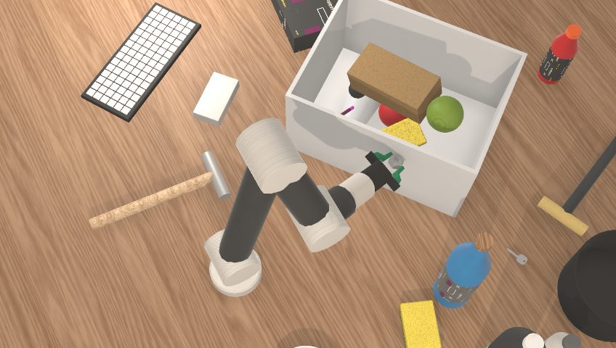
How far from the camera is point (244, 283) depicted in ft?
4.997

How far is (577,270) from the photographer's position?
1.577 meters

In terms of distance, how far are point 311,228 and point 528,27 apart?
0.885 meters

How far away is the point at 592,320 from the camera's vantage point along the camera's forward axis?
1.456m

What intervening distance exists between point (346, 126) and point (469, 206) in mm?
349

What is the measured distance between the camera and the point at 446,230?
1615mm

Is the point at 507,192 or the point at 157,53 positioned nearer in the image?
the point at 507,192

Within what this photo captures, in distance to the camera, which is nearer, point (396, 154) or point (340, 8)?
point (396, 154)

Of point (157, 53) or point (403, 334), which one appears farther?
point (157, 53)

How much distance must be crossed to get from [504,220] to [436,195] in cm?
17.1

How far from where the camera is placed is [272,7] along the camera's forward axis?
185.0cm

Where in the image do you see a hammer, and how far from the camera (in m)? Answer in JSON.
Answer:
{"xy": [169, 193], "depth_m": 1.614}

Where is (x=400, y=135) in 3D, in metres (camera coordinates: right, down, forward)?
(0.197, -0.081, 1.618)

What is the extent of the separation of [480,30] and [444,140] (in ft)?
1.045

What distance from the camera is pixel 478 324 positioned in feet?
5.023

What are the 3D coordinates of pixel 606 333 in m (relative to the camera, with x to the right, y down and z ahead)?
(0.575, 0.307, 1.468)

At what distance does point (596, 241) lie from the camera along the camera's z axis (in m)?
1.538

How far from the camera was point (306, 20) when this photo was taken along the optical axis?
1763 millimetres
